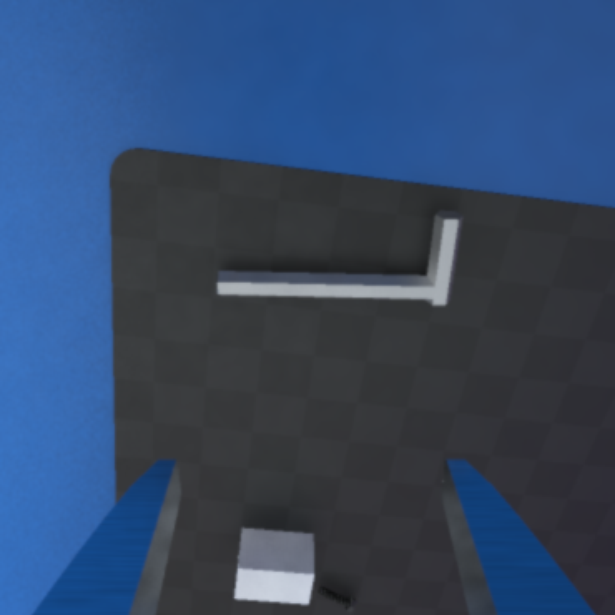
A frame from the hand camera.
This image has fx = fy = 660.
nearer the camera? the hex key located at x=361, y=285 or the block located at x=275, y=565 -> The hex key
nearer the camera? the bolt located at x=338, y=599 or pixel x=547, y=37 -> Pixel x=547, y=37
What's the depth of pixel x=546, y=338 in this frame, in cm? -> ~26.0 cm
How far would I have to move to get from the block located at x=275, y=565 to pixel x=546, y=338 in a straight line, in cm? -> ~15.3 cm
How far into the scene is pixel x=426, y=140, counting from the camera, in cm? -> ~22.2 cm
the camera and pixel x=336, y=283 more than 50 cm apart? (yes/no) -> No
